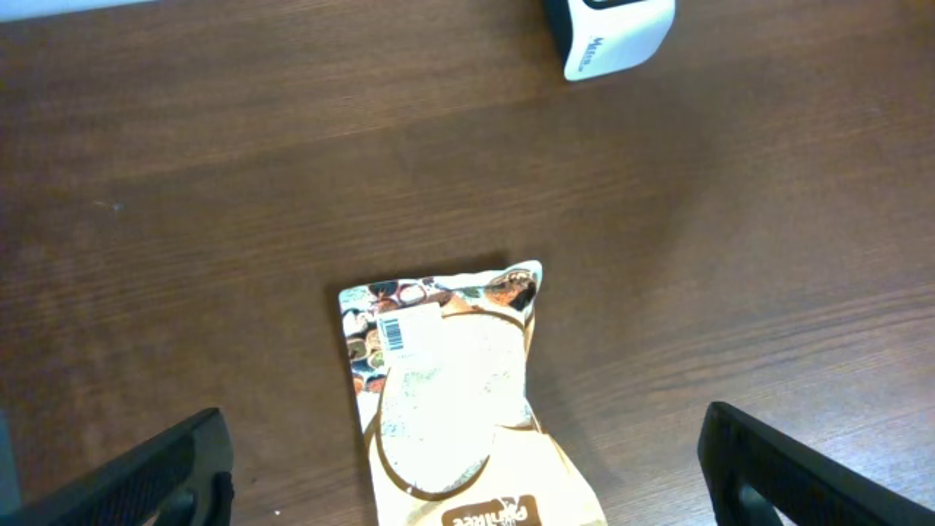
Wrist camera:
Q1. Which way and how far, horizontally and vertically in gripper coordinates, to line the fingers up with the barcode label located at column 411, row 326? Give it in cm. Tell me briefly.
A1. The gripper should go 4.4 cm left and 12.7 cm down.

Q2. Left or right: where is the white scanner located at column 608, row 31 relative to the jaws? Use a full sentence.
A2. The side of the gripper that the white scanner located at column 608, row 31 is on is the right.

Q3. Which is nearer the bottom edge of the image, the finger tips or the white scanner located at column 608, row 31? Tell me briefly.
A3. The finger tips are nearer the bottom of the image than the white scanner located at column 608, row 31.

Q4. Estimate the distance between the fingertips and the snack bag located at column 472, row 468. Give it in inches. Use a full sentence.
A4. The straight-line distance between the gripper tips and the snack bag located at column 472, row 468 is 10.6 in.

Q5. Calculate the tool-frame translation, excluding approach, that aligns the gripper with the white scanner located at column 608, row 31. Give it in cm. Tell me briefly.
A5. You'd move 10.9 cm right and 7.3 cm up.

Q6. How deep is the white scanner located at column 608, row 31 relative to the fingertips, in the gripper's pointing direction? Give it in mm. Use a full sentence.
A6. Counting only the direction the gripper points, the white scanner located at column 608, row 31 is ahead of the jaw tips by 343 mm.

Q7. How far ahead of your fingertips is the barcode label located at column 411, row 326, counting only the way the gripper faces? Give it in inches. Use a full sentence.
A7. The along-axis distance from the fingertips to the barcode label located at column 411, row 326 works out to 9.0 in.

